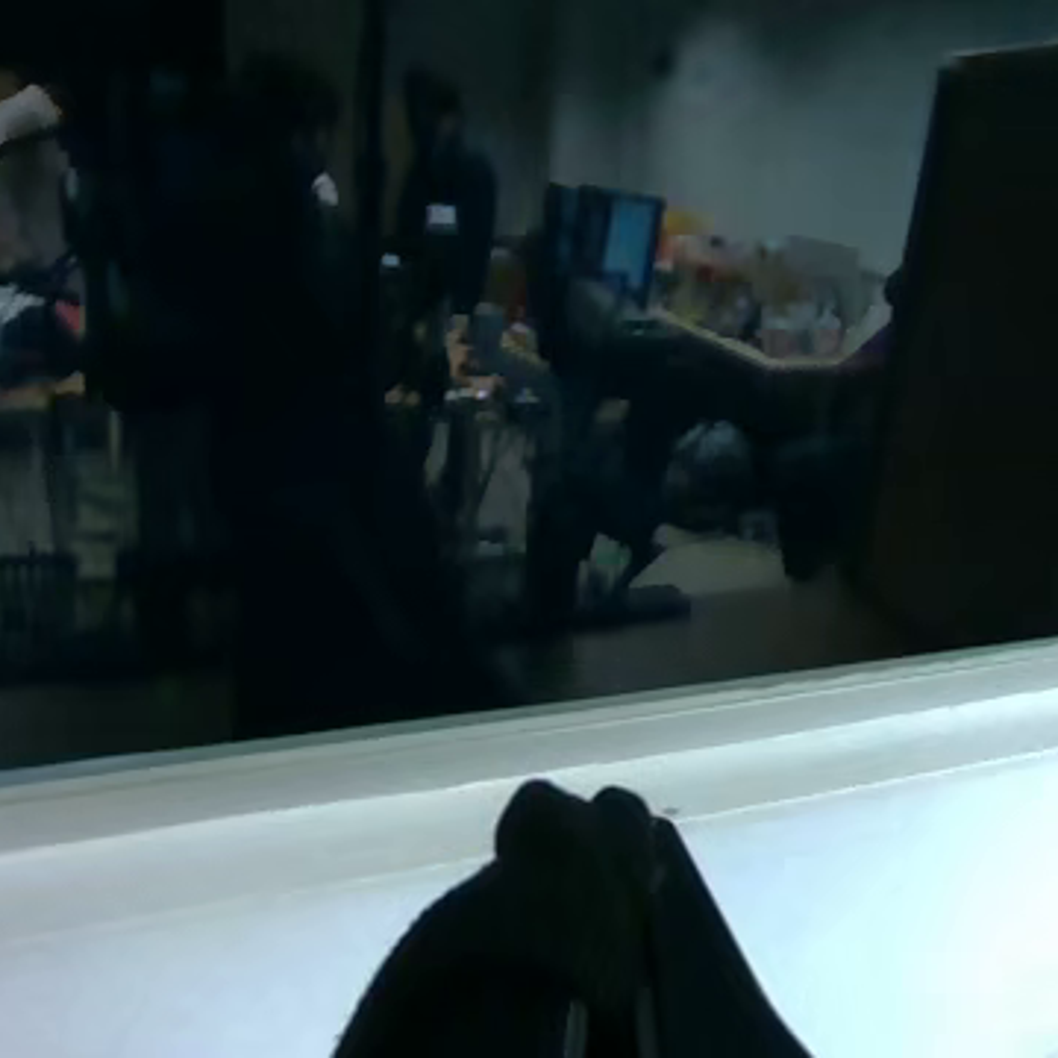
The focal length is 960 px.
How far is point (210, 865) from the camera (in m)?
0.341
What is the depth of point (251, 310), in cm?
32.6
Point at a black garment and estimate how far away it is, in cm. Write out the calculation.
Position in the image: (454, 174)
Edge pixels: (446, 145), (446, 295)
Apparent size = 295 - 145 = 150 px
True size ≈ 5.1 cm
Distance from the camera = focal length · true size / apparent size = 960 · 5.1 / 150 = 32.6 cm
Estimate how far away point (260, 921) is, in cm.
35.3
